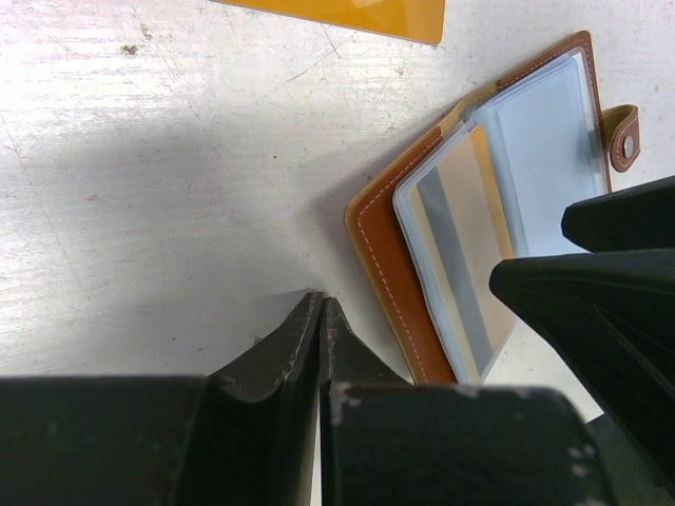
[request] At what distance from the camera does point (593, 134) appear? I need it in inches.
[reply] around 7.4 inches
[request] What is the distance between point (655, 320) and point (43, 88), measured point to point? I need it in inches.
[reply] around 6.2 inches
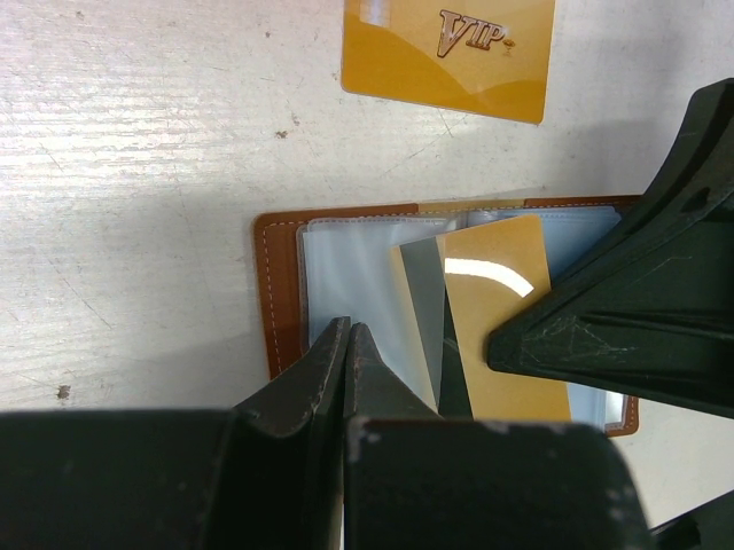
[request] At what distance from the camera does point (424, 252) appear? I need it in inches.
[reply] around 6.2 inches
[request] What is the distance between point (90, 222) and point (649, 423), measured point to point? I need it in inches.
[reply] around 10.8 inches
